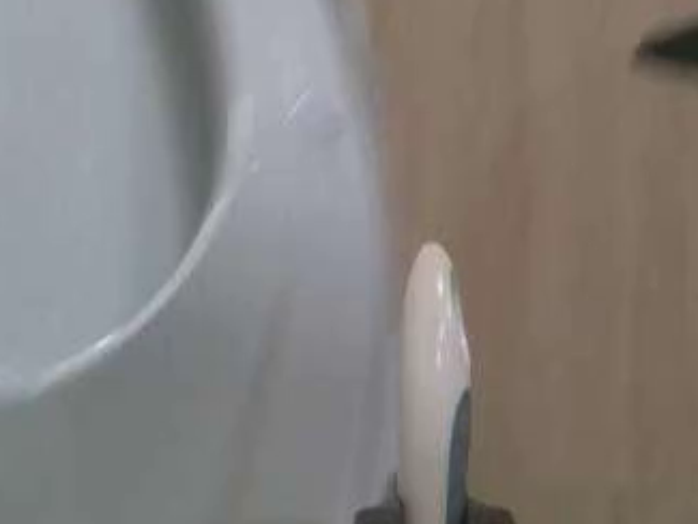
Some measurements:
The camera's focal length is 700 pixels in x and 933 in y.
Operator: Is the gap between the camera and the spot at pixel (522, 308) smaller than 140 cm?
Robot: yep
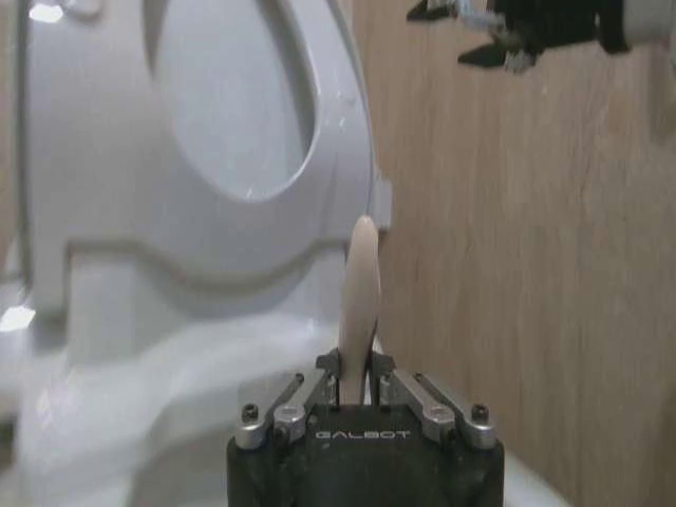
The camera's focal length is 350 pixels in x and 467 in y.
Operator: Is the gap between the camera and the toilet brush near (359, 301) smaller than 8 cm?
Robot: nope
